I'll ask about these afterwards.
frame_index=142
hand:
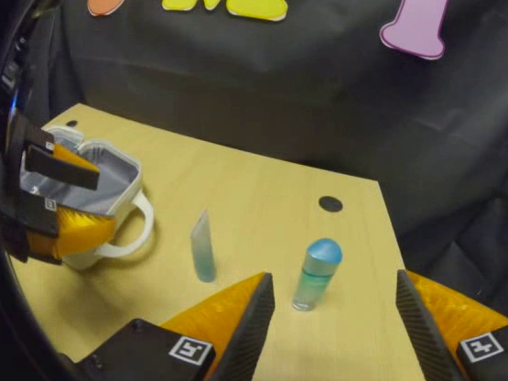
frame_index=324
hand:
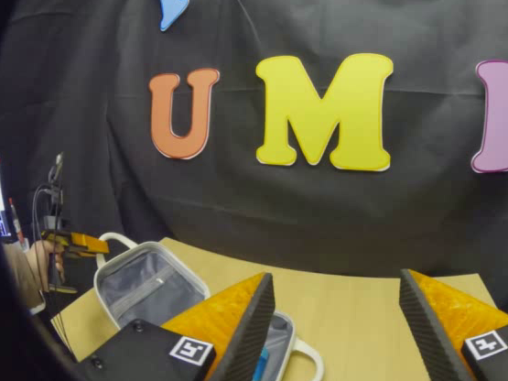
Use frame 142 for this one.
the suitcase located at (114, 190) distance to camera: 53 cm
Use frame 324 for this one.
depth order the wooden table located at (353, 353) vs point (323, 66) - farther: Point (323, 66)
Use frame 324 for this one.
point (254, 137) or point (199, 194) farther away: Point (199, 194)
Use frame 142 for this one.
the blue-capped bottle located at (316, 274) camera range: 33 cm
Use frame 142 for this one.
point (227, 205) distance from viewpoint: 60 cm
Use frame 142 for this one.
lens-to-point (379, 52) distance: 56 cm
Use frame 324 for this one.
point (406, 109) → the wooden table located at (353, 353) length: 65 cm
